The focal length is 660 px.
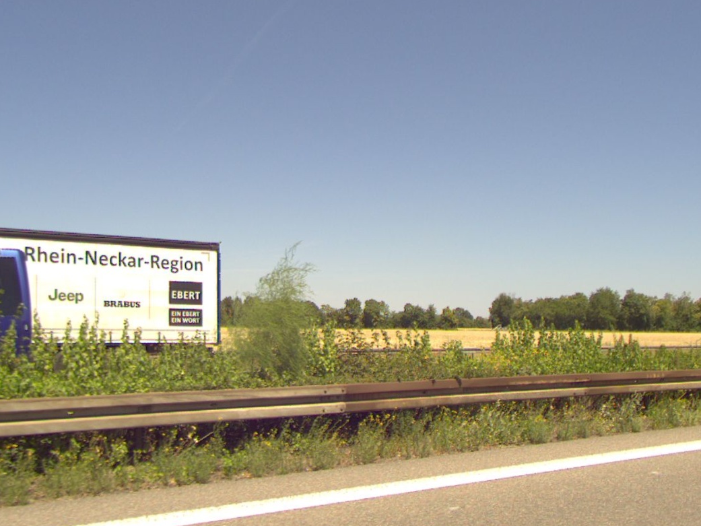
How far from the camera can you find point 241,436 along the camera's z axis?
6.77 metres

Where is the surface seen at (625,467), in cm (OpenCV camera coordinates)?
(259, 186, 641)

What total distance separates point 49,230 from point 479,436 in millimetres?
14015

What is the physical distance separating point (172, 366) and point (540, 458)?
3.74m

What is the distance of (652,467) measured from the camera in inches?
257

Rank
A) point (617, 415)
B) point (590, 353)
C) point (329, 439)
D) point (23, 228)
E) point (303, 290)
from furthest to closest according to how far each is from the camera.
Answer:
point (23, 228), point (590, 353), point (617, 415), point (303, 290), point (329, 439)

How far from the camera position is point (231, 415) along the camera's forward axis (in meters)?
6.30

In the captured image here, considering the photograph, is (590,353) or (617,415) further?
(590,353)

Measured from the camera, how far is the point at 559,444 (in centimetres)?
739

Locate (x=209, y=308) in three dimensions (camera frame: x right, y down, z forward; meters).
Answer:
(-4.28, 1.33, 19.81)

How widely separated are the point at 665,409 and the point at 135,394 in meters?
7.50

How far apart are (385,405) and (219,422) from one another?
212cm

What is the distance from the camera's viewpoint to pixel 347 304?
883 centimetres

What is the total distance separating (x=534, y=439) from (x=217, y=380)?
3740 mm

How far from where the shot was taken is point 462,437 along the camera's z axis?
24.1 feet

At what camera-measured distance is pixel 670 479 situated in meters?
6.17

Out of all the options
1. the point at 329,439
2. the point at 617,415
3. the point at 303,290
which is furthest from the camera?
the point at 617,415

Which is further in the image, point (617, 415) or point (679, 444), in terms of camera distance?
point (617, 415)

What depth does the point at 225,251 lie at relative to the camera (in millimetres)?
20314

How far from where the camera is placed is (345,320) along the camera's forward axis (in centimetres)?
867

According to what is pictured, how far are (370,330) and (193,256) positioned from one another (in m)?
11.6

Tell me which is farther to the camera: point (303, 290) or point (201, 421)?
point (303, 290)

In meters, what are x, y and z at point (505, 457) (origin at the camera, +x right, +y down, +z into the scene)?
(1.55, 1.89, 6.72)
